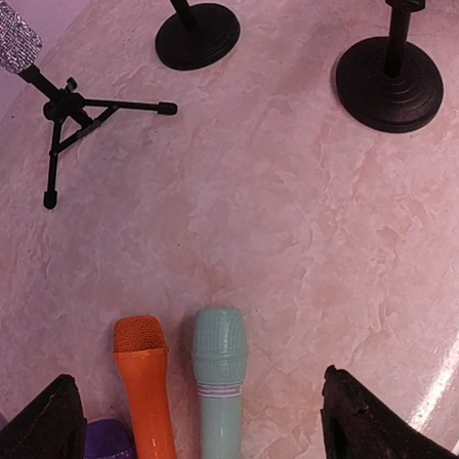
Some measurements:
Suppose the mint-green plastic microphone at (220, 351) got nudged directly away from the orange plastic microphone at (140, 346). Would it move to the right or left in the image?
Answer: right
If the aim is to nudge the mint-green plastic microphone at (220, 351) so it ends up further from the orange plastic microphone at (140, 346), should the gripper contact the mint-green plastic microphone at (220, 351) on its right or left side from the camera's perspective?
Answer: left
